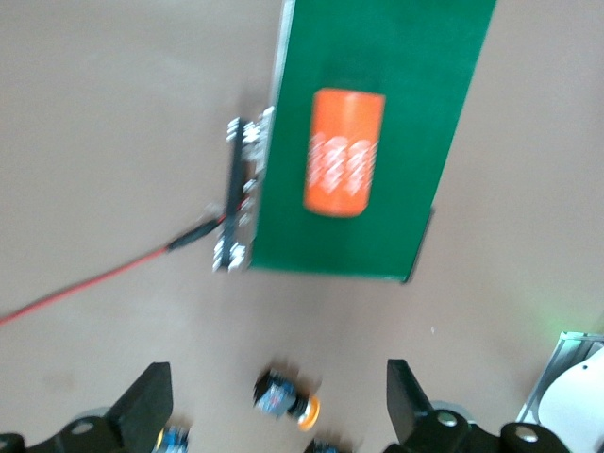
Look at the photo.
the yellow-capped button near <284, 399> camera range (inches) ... 16.6
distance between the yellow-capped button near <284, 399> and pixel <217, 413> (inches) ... 3.7
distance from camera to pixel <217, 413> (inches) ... 17.7
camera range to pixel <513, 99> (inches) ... 14.5
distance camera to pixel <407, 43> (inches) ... 10.3
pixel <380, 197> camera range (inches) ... 12.0
